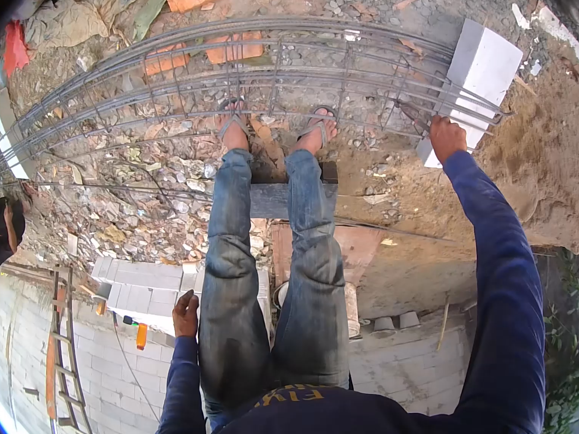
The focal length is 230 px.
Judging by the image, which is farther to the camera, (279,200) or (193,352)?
(279,200)

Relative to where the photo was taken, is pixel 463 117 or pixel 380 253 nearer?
pixel 463 117

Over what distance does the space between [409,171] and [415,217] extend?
0.297 m

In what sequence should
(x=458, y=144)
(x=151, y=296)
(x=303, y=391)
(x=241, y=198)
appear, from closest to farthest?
(x=303, y=391) < (x=458, y=144) < (x=241, y=198) < (x=151, y=296)

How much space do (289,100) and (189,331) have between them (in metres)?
0.722

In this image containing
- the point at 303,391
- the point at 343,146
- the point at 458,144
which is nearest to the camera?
the point at 303,391

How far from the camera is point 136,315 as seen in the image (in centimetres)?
115.9

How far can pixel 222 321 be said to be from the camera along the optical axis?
45.7 centimetres

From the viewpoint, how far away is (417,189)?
967 mm

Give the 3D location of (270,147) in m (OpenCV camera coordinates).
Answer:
(-0.073, -0.261, 0.850)

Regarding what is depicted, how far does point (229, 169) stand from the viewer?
721 mm

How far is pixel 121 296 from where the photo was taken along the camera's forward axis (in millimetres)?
1163

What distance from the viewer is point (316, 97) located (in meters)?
0.679

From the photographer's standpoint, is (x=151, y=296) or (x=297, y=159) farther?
(x=151, y=296)

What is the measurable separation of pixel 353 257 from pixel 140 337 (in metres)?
1.572

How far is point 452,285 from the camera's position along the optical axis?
1.524 m

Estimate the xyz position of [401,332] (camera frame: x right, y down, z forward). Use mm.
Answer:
(1146, 1189, 1989)

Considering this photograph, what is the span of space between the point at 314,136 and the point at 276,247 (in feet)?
2.307

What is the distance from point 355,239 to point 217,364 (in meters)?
0.947

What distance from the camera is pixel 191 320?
18.83 inches

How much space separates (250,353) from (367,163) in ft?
2.594

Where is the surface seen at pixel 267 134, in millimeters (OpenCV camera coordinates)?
(-83, -300, 807)

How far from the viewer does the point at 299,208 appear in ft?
2.173
